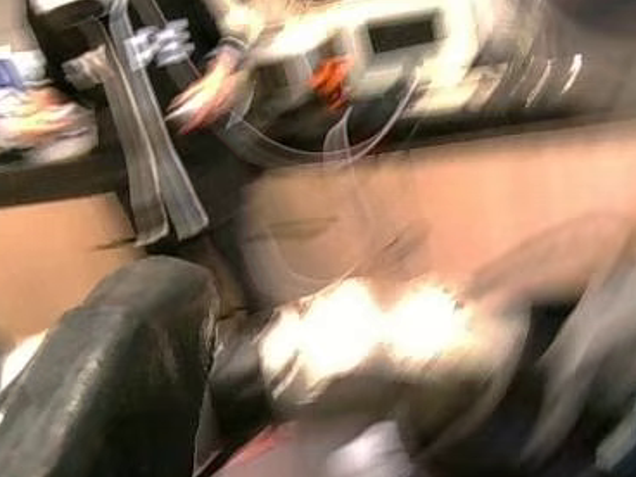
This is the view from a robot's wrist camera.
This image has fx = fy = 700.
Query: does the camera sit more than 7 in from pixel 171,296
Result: No.
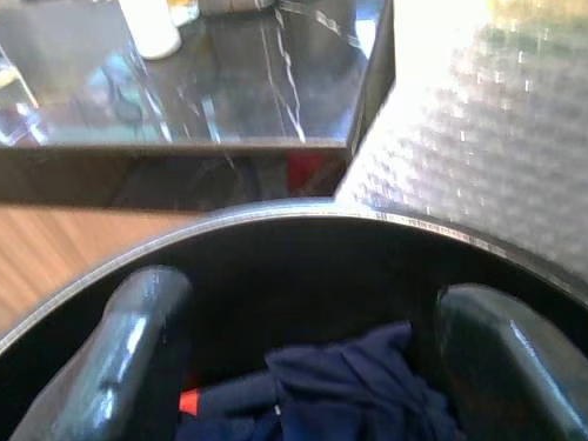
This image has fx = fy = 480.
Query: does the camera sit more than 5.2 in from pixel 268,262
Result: Yes.
